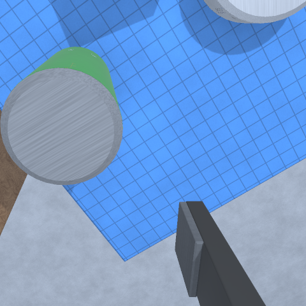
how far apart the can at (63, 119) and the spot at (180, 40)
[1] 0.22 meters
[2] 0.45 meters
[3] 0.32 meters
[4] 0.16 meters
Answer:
[4] 0.16 meters
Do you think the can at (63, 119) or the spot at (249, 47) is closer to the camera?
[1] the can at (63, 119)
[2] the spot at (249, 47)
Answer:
[1] the can at (63, 119)
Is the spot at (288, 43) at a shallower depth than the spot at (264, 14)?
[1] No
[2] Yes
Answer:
[1] No
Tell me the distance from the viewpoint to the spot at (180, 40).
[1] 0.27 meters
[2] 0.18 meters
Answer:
[1] 0.27 meters
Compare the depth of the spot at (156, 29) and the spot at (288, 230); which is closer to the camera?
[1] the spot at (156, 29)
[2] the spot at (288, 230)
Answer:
[1] the spot at (156, 29)
